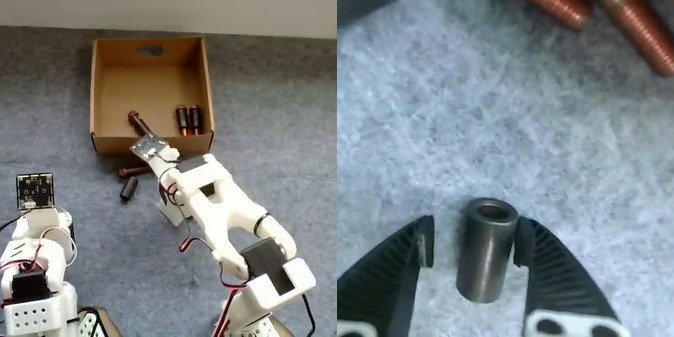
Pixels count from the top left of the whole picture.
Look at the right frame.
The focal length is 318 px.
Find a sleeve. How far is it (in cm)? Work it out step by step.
Position in the image: (485, 263)
Edges: (471, 300), (494, 198)
Size in pixels = sqrt((494 - 471)^2 + (300 - 198)^2) = 105 px
True size: about 3.8 cm
Depth = focal length * true size / size in pixels = 318 * 3.8 / 105 = 11.5 cm
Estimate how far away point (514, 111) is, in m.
0.10
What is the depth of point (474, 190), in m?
0.11
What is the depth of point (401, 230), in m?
0.11
